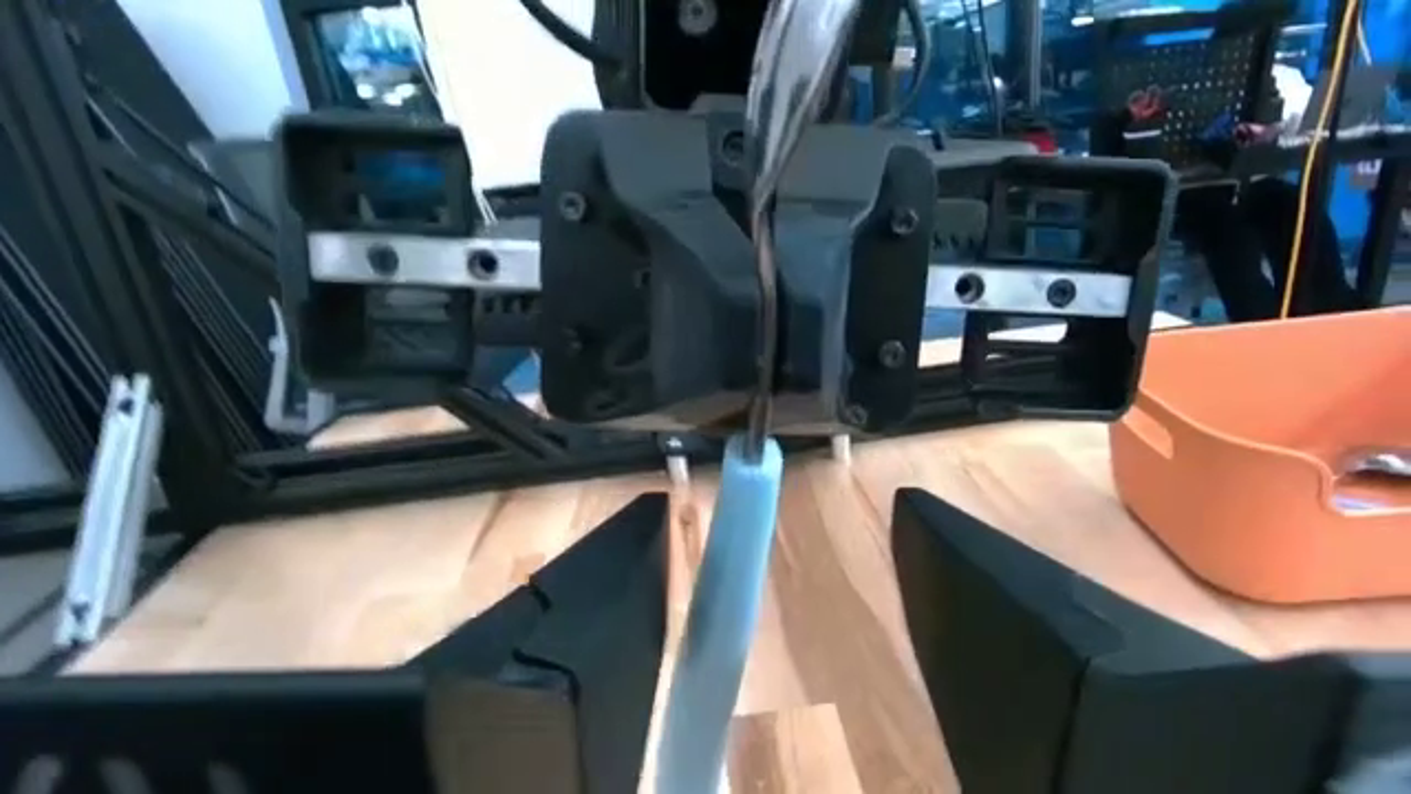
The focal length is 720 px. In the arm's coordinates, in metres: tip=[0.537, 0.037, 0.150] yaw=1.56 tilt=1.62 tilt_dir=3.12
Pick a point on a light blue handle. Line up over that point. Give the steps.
Light blue handle: pixel (726, 578)
Where the gripper would land: (787, 520)
Offset right in the picture: about -0.009 m
Offset up in the picture: about -0.015 m
Picture right, in the arm's axes = (cos(yaw), sin(yaw)) = (cos(1.56), sin(1.56)) = (0.011, 1.000)
Picture up, in the arm's axes = (-sin(yaw), cos(yaw)) = (-1.000, 0.011)
Move = offset right * picture right + offset up * picture up = -0.009 * (0.011, 1.000) + (-0.015) * (-1.000, 0.011) = (0.015, -0.009) m
New position = tip + move = (0.537, 0.037) + (0.015, -0.009) = (0.552, 0.028) m
Distance to move = sqrt(0.015^2 + (-0.009)^2) = 0.017 m
Lined up to begin with (within 0.02 m)? 0.017 < 0.02, so yes
